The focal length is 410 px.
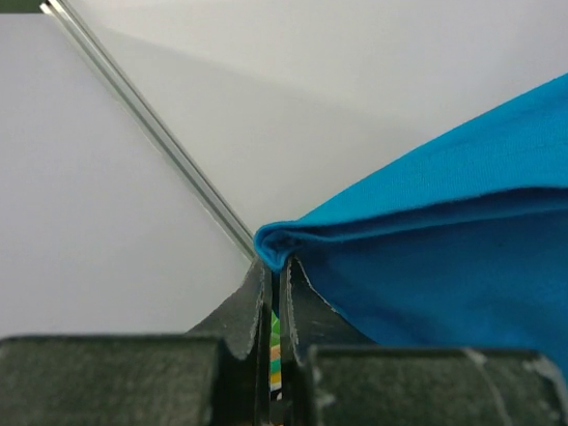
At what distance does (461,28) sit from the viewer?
620 millimetres

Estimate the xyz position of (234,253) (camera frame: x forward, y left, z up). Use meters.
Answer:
(0.794, 0.096, -0.079)

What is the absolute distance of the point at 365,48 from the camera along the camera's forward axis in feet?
2.123

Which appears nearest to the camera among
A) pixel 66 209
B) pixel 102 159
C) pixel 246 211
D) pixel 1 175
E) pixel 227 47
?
pixel 1 175

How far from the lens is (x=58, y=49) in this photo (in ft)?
2.162

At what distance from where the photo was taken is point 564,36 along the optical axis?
61.1 centimetres

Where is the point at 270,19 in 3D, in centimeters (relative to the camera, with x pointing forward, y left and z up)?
(64.4, 2.2, 31.0)

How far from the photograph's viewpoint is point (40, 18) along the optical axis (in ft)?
2.170

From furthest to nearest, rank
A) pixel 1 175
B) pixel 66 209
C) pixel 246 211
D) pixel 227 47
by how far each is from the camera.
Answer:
pixel 246 211 > pixel 227 47 > pixel 66 209 > pixel 1 175

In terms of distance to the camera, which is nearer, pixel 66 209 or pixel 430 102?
pixel 66 209

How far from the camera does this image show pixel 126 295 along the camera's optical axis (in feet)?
1.716

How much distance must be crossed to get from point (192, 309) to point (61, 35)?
0.514 metres

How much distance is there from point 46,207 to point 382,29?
1.803 feet

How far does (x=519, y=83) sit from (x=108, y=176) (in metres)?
0.662

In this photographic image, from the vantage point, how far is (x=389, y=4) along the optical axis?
0.617m

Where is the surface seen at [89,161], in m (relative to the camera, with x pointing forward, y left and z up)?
(0.598, 0.288, 0.077)

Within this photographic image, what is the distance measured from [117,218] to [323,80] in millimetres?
394

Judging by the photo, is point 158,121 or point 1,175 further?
point 158,121

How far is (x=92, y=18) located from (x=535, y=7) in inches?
27.58

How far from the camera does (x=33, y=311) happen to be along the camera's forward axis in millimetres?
437

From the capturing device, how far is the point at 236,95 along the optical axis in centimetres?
70.4

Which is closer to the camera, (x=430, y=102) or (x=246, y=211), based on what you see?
(x=430, y=102)

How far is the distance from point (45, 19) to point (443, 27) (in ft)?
2.128
